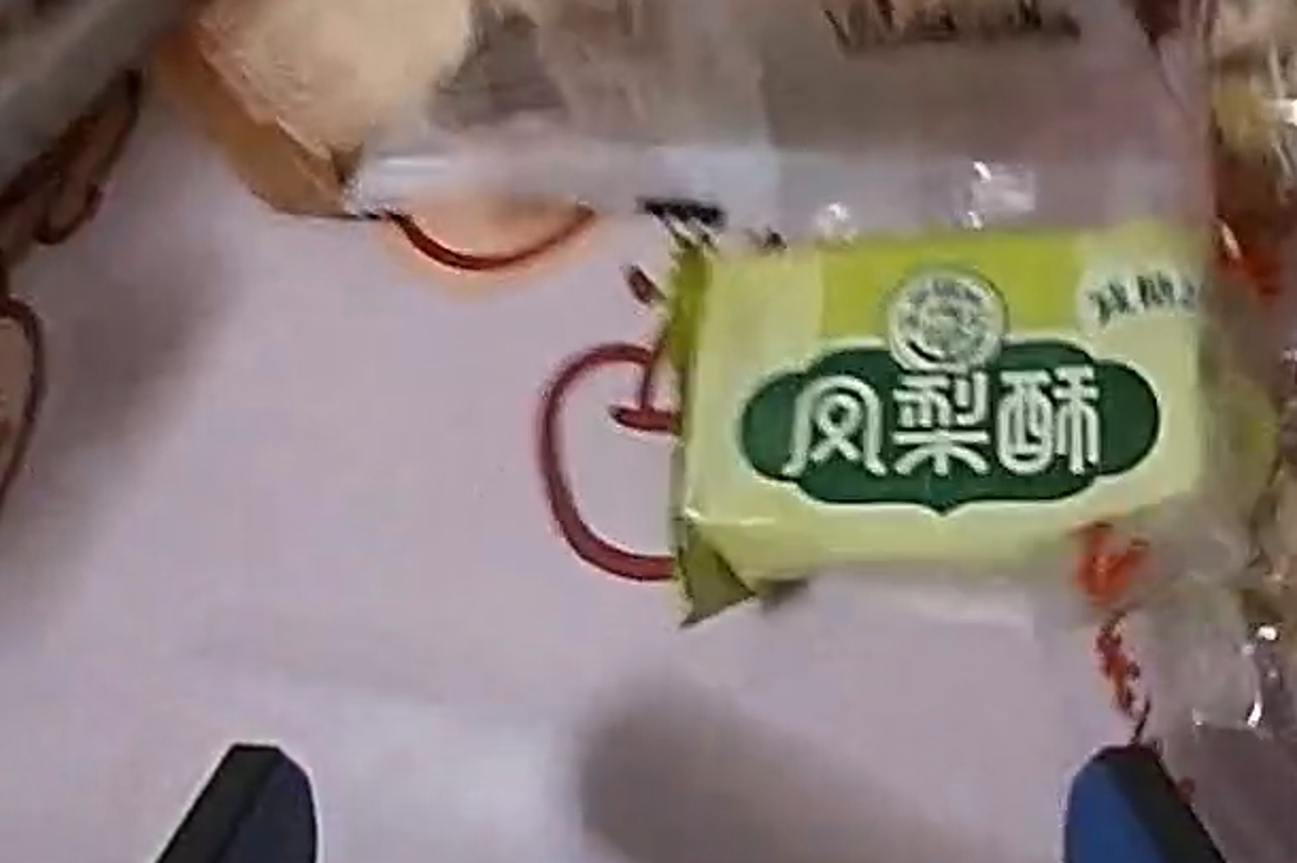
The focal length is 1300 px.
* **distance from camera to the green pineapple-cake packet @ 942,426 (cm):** 13.6
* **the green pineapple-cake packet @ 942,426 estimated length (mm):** 58
